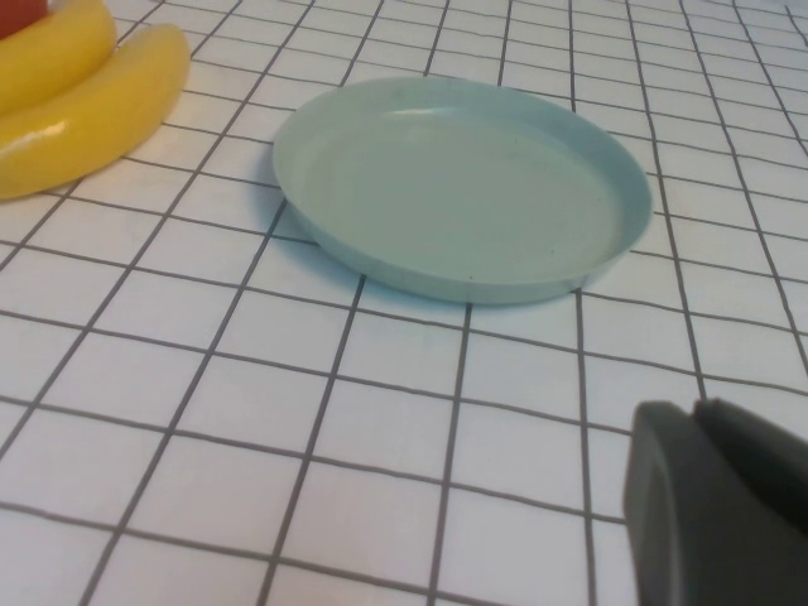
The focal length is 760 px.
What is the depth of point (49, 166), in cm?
35.9
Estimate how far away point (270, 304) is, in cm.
33.6
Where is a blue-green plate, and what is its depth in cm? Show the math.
Location: (461, 183)
Edge pixels: (272, 153), (646, 228)
Apparent span = sqrt((646 - 272)^2 + (228 - 153)^2) = 381 px
Real span ≈ 18.7 cm
Distance from the camera = focal length * real span / apparent span = 760 * 18.7 / 381 = 37.3 cm
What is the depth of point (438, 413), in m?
0.30
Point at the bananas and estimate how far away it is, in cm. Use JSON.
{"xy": [89, 107], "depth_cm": 36.9}
